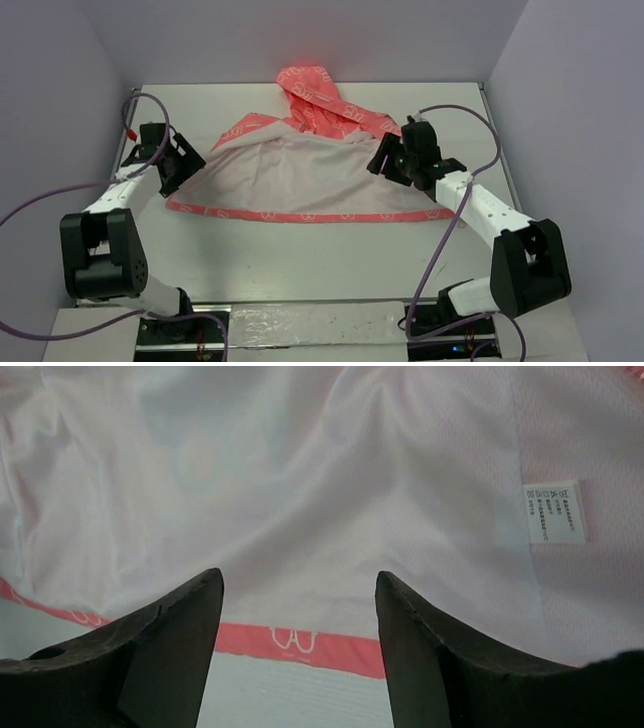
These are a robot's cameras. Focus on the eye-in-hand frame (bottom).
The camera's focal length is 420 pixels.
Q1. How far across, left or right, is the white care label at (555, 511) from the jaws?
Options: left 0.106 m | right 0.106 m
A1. right 0.106 m

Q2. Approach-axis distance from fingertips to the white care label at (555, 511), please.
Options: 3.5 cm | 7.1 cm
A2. 3.5 cm

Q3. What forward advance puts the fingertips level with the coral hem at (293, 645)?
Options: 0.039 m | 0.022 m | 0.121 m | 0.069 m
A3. 0.039 m

